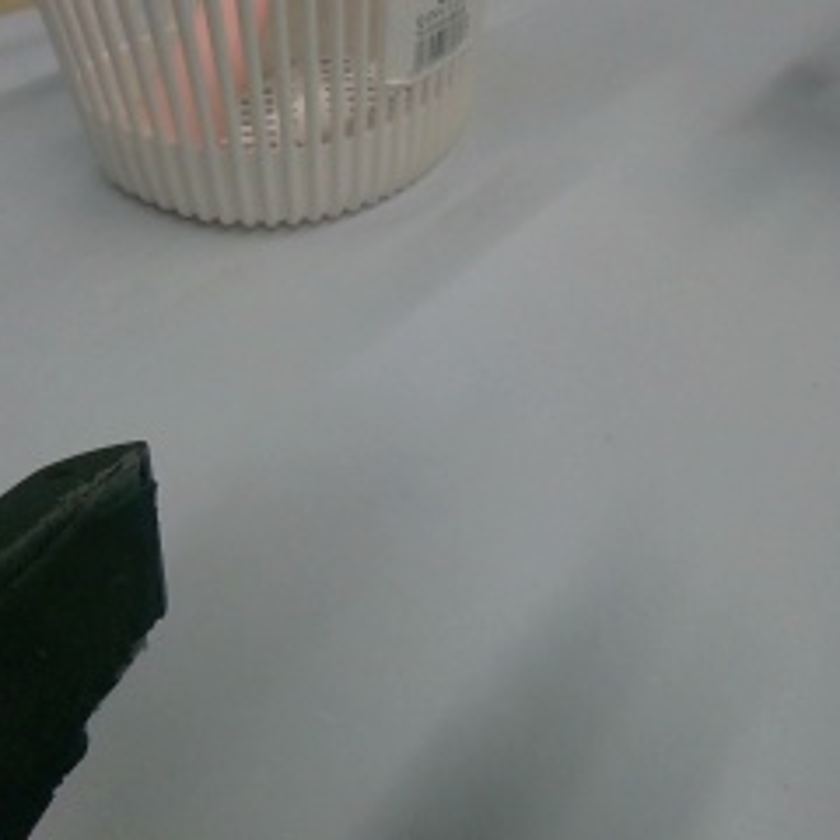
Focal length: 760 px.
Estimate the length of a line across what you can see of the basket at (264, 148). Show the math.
Physical size ~ 12.9 cm
Edge pixels: (78, 113), (467, 113)
Size in pixels = 467 - 78 = 389 px
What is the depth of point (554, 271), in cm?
26.5
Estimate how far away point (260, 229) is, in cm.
26.2
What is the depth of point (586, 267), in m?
0.267
